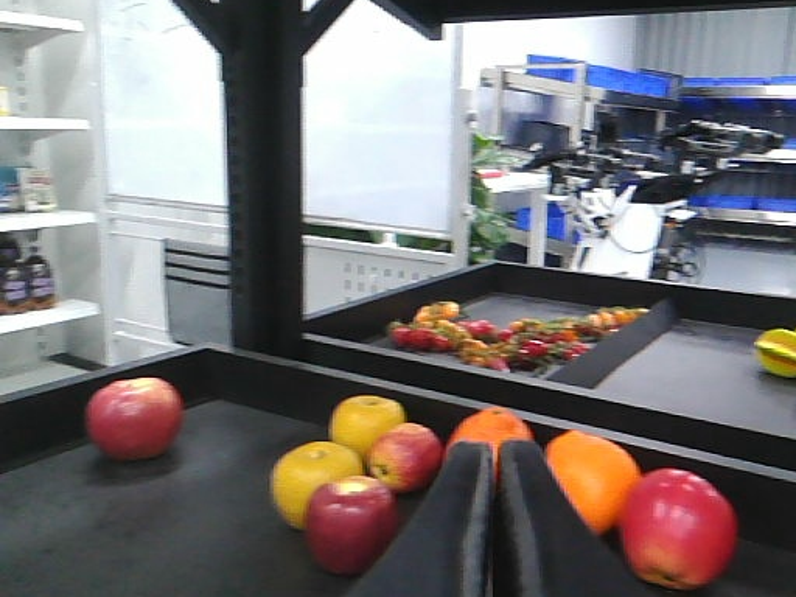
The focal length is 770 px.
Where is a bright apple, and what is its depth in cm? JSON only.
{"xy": [678, 523], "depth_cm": 61.0}
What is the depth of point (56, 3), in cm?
253.4
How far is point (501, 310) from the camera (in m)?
1.554
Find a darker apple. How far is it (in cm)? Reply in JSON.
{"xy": [350, 523], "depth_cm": 62.5}
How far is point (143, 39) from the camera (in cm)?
198.2
